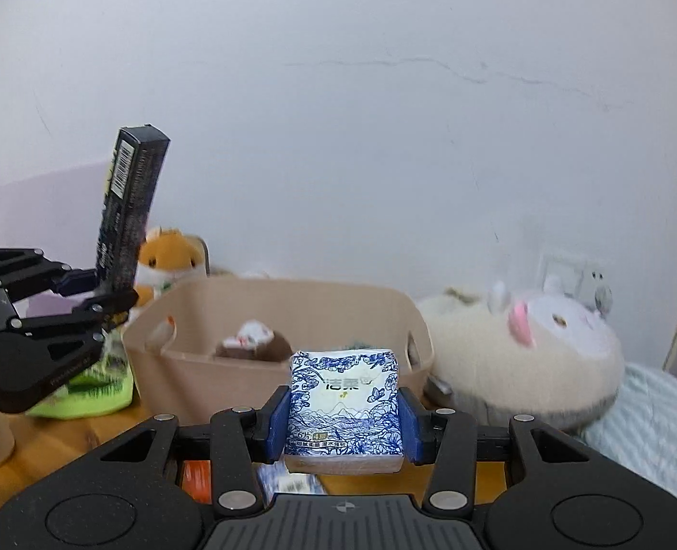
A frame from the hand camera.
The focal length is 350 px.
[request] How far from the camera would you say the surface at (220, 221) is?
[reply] 635 millimeters
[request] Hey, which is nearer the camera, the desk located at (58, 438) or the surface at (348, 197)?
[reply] The desk located at (58, 438)
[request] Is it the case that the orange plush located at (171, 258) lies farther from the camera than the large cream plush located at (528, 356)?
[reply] Yep
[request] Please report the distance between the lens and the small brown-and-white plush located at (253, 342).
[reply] 404 millimeters
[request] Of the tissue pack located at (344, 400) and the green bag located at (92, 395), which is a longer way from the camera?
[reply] The green bag
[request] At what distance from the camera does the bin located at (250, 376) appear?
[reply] 267 millimeters
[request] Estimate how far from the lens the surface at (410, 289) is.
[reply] 605 millimeters
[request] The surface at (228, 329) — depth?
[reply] 476 millimeters
